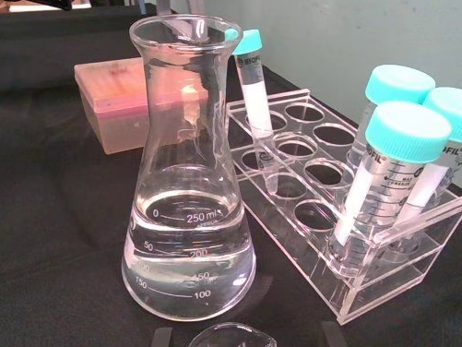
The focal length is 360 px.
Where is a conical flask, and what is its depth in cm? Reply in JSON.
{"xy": [186, 238], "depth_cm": 18.5}
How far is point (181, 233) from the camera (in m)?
0.18
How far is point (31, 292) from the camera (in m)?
0.22
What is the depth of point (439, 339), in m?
0.22
